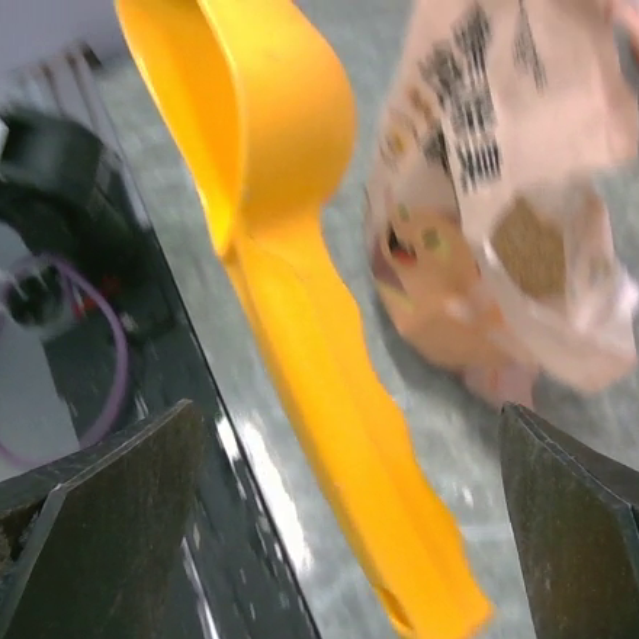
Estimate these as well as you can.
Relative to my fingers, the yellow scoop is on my left.
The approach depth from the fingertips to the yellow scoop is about 1.4 inches.
